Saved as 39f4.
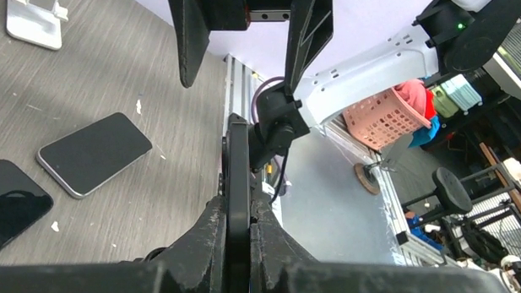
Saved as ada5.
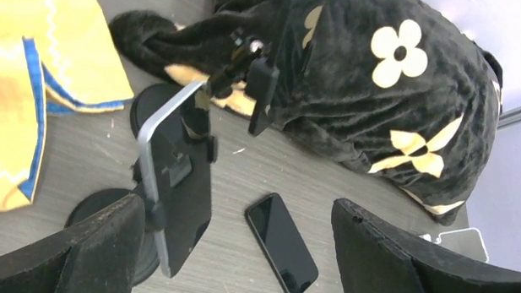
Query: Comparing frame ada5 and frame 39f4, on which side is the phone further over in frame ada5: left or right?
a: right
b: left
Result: a
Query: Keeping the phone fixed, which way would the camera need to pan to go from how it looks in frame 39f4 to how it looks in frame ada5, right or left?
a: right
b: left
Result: b
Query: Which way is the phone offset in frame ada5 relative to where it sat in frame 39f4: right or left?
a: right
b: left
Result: a
